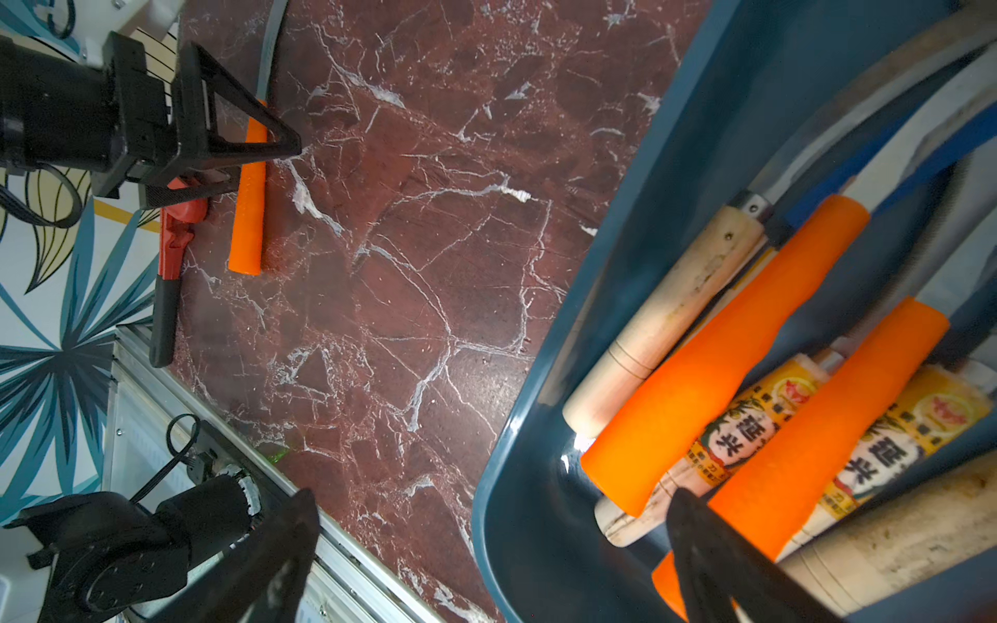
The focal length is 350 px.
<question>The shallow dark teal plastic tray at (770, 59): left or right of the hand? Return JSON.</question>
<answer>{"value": "right"}</answer>
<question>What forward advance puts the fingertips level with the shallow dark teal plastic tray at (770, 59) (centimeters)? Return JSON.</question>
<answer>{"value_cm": 12.2}</answer>
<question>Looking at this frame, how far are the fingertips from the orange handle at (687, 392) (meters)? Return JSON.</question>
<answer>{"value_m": 0.097}</answer>
